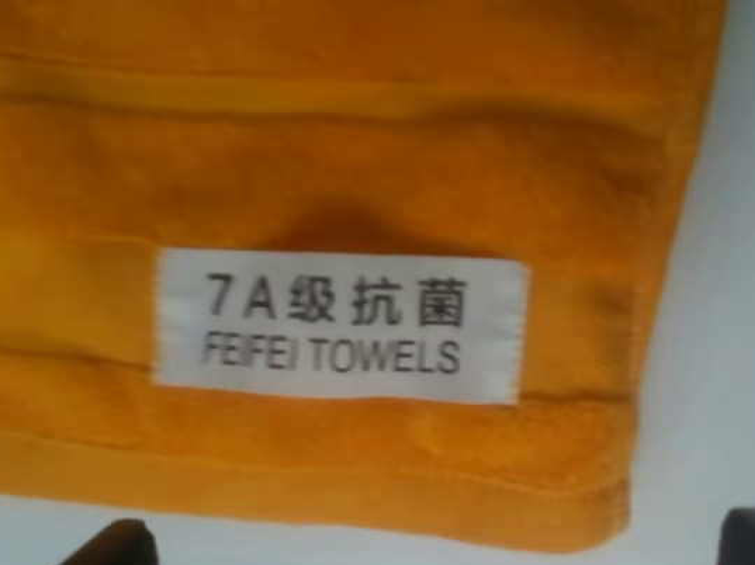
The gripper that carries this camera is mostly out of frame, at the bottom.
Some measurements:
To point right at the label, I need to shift 1.6 centimeters left and 1.1 centimeters up.
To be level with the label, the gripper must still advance 6.1 centimeters.
